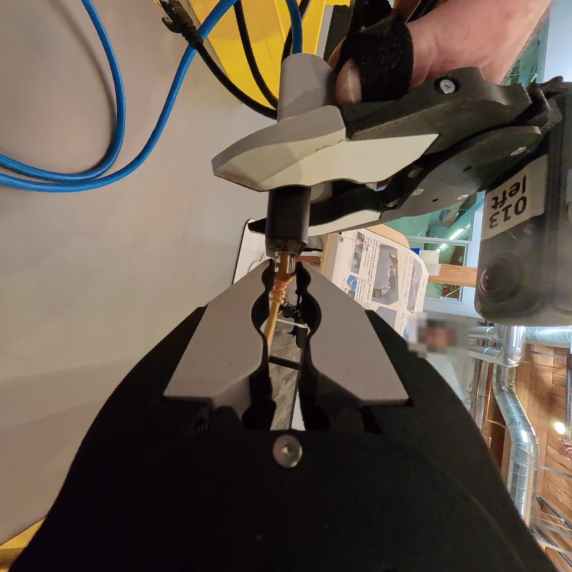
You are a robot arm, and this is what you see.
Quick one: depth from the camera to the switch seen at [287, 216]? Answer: 11.2 cm
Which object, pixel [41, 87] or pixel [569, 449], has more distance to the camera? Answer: pixel [569, 449]
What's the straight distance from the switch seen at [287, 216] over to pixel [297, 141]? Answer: 3.2 cm
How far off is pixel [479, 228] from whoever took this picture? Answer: 367.7 cm
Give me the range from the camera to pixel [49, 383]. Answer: 19.2 cm
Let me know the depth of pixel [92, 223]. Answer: 20.4 cm
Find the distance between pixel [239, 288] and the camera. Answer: 10.6 cm
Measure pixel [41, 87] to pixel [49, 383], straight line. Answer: 21.5 cm
